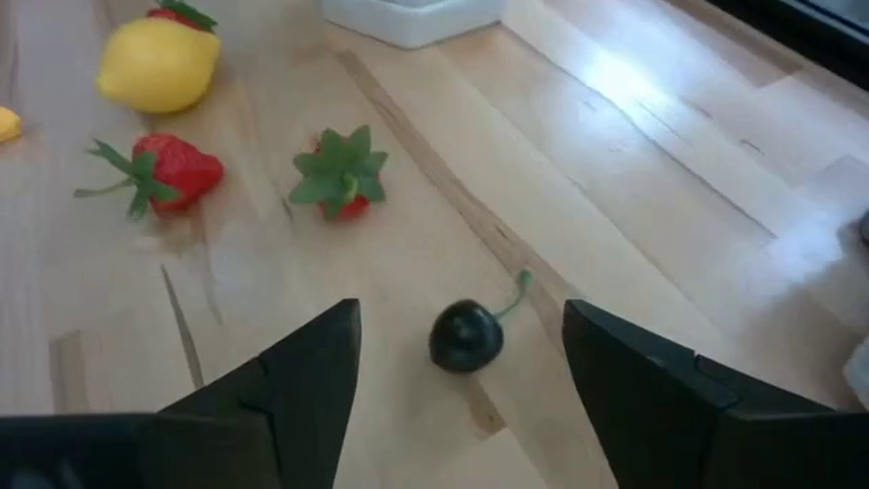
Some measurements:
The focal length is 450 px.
The real width of the dark round fruit at [466, 338] is roughly 2 cm.
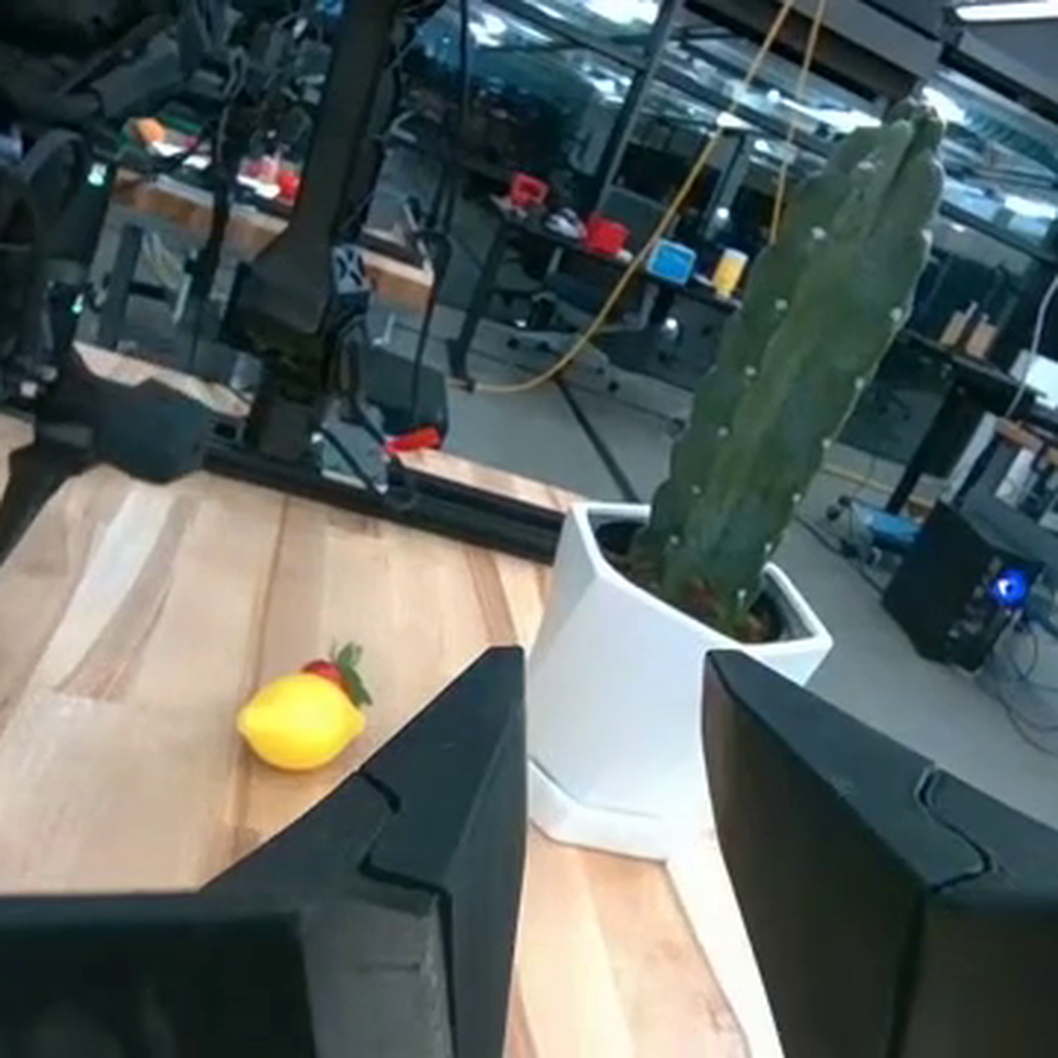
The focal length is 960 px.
The real width of the yellow lemon at [301, 721] is roughly 4 cm.
